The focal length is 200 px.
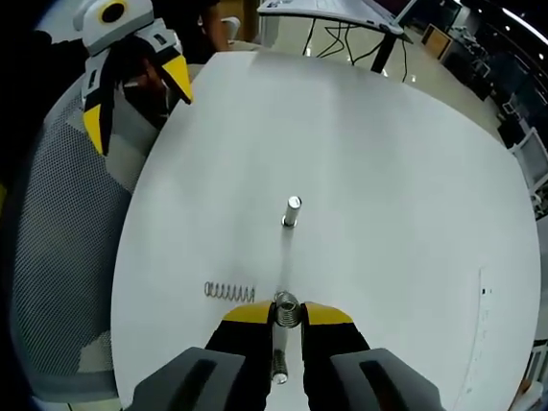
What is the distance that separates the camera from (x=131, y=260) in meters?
0.20

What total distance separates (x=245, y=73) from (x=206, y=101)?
0.345 ft

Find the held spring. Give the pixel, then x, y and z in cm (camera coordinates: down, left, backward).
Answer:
[286, 310], at (6.1, -0.7, -10.8)

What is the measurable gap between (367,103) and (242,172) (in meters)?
0.27

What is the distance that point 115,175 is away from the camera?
8.94 inches

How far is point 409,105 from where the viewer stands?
1.094 feet

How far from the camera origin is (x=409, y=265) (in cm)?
21.0

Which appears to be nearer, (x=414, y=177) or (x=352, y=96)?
(x=414, y=177)

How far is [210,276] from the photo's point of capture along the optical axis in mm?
202

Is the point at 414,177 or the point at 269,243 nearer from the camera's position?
the point at 269,243

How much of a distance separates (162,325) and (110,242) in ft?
0.47

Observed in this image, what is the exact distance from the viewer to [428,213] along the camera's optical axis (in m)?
0.24

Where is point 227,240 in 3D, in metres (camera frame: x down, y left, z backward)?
(0.038, 0.051, -0.218)

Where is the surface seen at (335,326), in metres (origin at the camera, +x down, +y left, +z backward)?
(0.053, -0.027, -0.075)

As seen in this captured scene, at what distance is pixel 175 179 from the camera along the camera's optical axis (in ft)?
0.81

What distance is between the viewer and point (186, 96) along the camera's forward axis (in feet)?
0.44

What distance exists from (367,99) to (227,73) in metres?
0.28

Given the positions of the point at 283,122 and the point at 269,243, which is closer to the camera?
the point at 269,243
